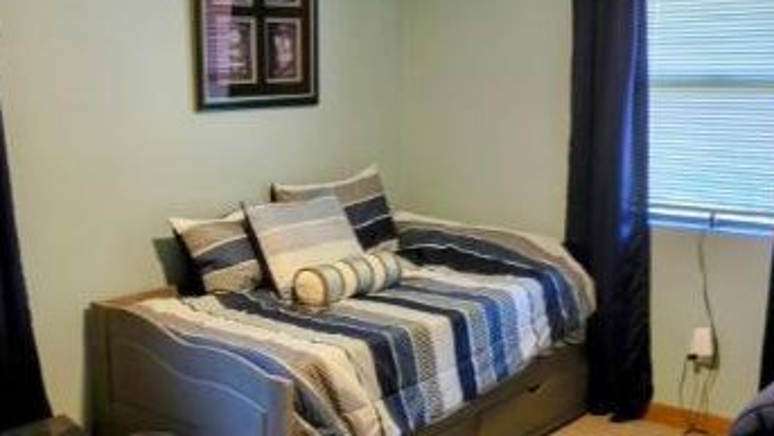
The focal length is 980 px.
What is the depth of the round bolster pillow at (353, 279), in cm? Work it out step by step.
Opposite edges: (290, 295), (402, 266)
True size: about 42.3 cm
Size in the image = sqrt((402 - 290)^2 + (295 - 266)^2) = 116 px
Distance from the camera = focal length * true size / size in the image = 980 * 42.3 / 116 = 357.4 cm
